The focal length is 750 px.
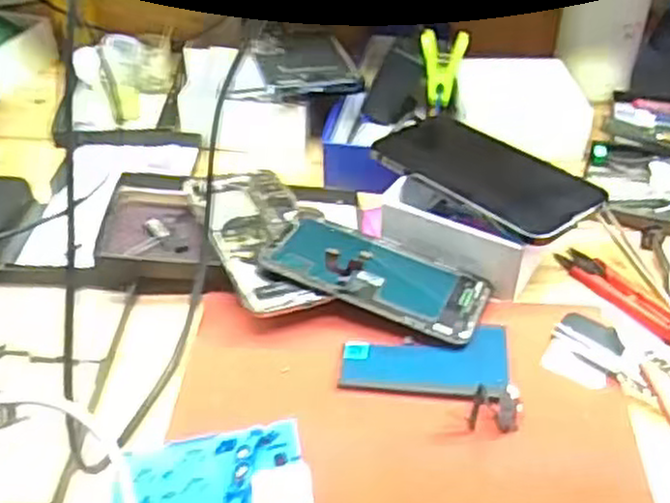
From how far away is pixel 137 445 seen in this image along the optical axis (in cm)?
38.9

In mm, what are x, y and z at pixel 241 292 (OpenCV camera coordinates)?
(-56, 24, 447)

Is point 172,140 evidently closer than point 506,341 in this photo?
No

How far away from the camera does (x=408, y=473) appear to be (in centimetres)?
37.4

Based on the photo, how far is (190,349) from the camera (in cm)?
44.6

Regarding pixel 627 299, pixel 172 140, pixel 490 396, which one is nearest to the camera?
pixel 490 396

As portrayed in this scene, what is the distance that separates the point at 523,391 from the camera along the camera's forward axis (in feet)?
1.34

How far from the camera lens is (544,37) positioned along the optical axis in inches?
28.96

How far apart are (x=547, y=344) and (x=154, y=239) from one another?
258 millimetres

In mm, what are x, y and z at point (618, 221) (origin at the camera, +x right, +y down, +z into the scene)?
(200, -22, 523)

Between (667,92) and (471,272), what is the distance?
32.6cm

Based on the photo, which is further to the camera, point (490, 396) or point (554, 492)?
point (490, 396)

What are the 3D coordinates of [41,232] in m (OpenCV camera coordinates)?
(-0.205, -0.013, 0.529)

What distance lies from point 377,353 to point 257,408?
7.6 cm

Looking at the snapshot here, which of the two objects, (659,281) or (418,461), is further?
(659,281)

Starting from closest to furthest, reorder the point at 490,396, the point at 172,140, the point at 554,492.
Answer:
1. the point at 554,492
2. the point at 490,396
3. the point at 172,140

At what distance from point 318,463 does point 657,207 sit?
0.32 metres

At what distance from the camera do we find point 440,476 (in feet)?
1.22

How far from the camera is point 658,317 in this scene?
1.497ft

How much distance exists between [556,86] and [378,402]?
32.7 cm

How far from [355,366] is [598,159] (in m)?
0.29

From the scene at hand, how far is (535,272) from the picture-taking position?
1.647ft

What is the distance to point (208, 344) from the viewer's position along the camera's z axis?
44.6 cm
